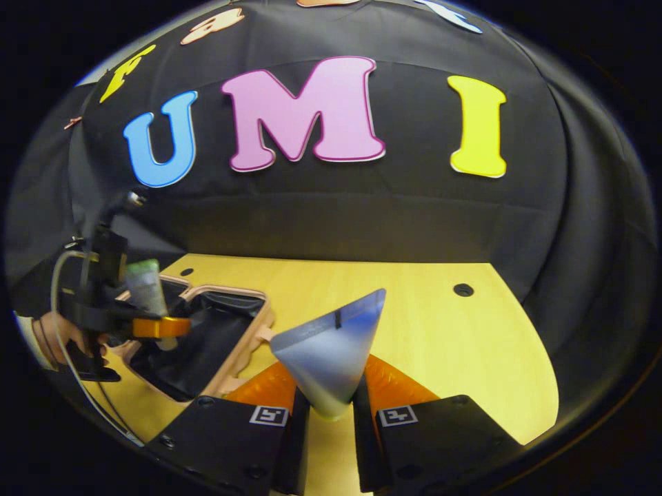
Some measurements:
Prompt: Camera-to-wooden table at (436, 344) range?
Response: Roughly 13.4 in.

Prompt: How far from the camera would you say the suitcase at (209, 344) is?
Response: Roughly 13.8 in.

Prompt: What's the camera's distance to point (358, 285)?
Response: Roughly 21.7 in.

